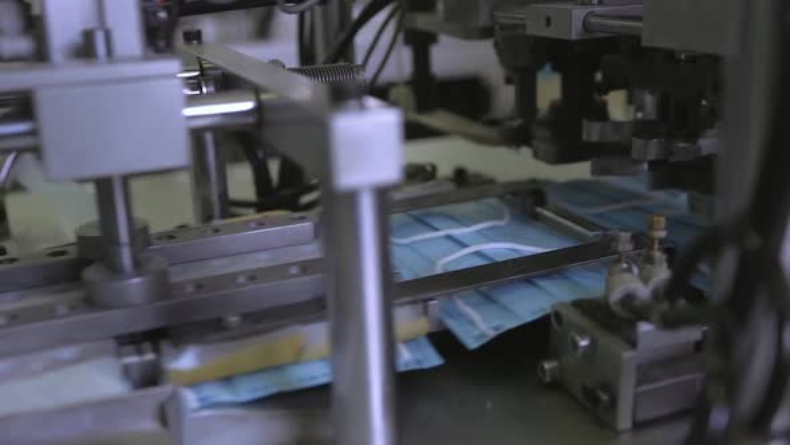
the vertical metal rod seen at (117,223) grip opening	0.018 m
